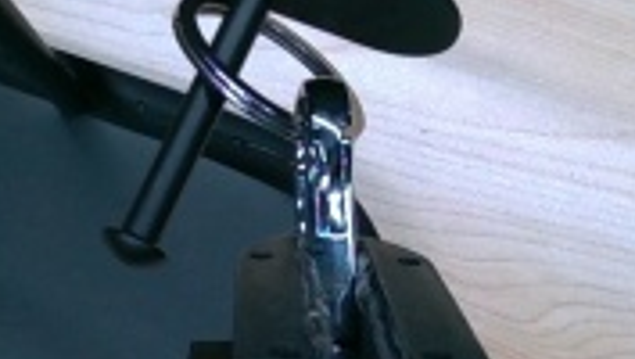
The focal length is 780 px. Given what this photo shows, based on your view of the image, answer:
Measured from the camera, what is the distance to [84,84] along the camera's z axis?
0.942ft

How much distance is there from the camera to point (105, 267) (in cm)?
28.3

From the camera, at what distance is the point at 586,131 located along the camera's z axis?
29.9 centimetres

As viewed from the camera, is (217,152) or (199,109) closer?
(199,109)

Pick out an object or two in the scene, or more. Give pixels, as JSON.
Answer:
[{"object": "metal clip", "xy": [328, 188]}]

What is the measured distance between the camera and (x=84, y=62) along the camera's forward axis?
0.275 meters

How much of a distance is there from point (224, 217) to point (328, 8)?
0.188m

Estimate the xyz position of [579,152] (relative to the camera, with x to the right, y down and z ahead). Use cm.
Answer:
(9.6, -0.9, 29.7)

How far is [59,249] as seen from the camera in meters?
0.284

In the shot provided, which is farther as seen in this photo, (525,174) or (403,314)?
(525,174)

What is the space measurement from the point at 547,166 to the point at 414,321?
0.223m

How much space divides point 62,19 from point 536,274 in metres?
0.204

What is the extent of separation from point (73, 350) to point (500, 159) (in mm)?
172

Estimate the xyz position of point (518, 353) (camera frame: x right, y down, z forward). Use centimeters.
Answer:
(7.2, 6.3, 27.9)

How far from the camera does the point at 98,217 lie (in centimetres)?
28.7

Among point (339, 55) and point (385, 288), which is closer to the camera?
point (385, 288)

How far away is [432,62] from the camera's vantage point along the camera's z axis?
0.304 m

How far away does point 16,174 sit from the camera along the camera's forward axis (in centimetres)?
29.0
